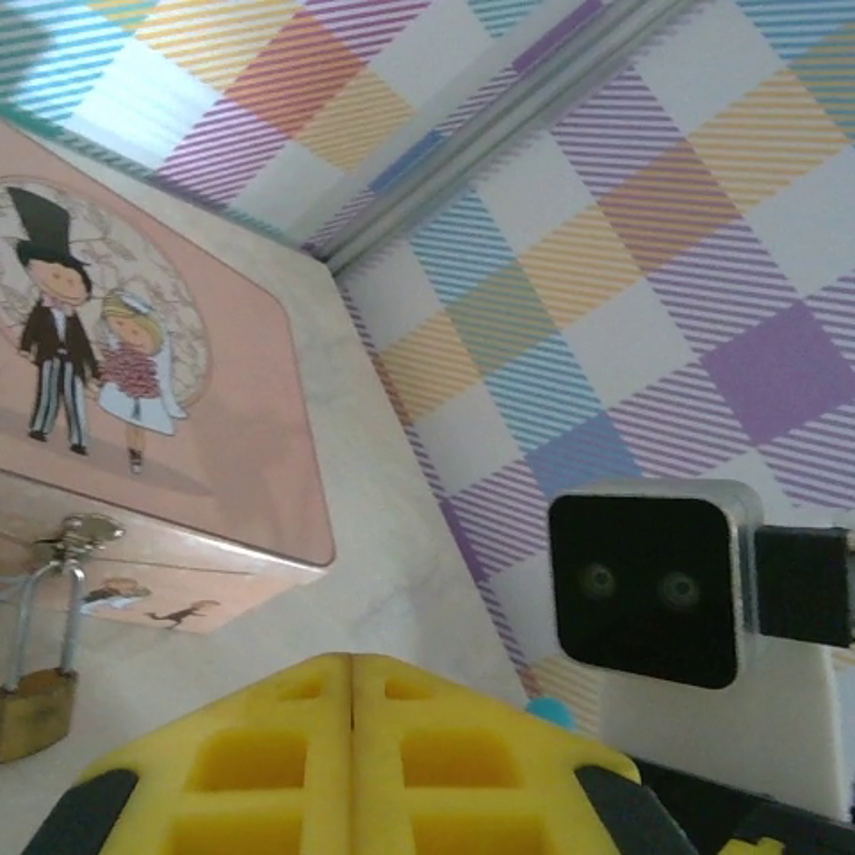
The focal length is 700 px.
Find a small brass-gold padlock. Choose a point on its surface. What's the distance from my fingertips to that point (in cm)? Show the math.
Where the fingertips would meet: at (352, 694), depth: about 9.3 cm
Small brass-gold padlock: at (29, 716), depth: about 24.5 cm
Forward = object depth - fingertip depth = 24.5 - 9.3 = 15.2 cm
Right of the fingertips: about -11.3 cm
Down from the fingertips: about 6.6 cm
Distance = sqrt(forward^2 + right^2 + down^2) = sqrt(15.2^2 + (-11.3)^2 + 6.6^2) = 20.1 cm
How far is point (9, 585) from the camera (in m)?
0.266
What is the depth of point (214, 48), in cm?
49.8
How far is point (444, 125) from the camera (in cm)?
68.1
